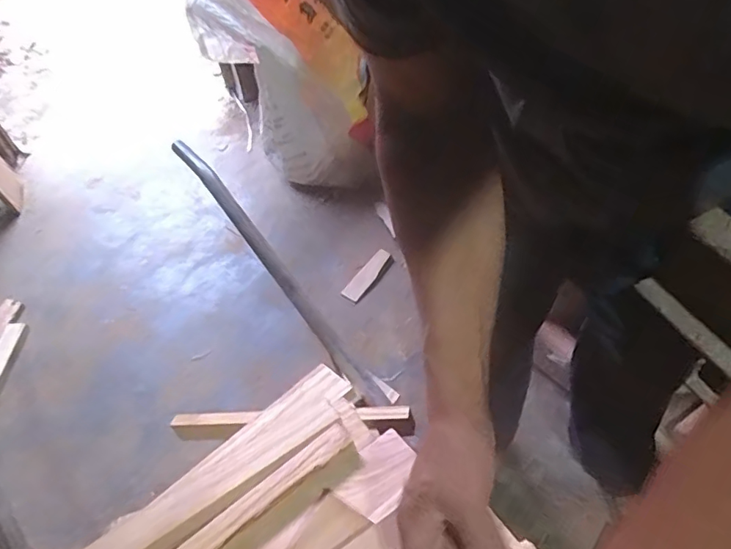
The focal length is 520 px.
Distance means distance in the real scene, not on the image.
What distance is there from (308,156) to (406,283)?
1.690 feet

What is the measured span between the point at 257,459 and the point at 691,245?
1.881 ft

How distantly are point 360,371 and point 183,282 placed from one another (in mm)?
864

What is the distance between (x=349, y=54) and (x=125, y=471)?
1322mm

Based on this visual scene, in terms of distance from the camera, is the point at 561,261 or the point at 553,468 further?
the point at 553,468

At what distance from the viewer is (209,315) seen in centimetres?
145.7

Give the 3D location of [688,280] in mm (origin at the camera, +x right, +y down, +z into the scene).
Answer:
(359, 7, 583)

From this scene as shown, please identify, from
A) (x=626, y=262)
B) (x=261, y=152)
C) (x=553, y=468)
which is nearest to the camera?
(x=626, y=262)

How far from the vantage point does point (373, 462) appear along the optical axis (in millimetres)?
635

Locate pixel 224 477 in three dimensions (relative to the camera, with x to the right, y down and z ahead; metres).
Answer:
(-0.177, 0.255, 0.658)

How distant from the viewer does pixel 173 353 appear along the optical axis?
1.391 m

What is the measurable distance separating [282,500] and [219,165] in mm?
1480

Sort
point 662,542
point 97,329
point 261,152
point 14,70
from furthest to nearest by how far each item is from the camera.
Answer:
point 14,70
point 261,152
point 97,329
point 662,542

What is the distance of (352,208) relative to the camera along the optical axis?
5.675ft

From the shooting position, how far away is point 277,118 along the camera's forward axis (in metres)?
1.540

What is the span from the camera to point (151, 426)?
125.9cm

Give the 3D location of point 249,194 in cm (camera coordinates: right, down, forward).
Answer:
(-39.0, -26.9, 176.9)

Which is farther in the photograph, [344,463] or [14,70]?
[14,70]

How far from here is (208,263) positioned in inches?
62.83

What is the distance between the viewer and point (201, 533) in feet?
1.952

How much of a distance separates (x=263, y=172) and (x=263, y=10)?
0.540 meters

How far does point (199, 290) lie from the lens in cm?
153.0

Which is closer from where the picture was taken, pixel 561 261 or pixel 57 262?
pixel 561 261
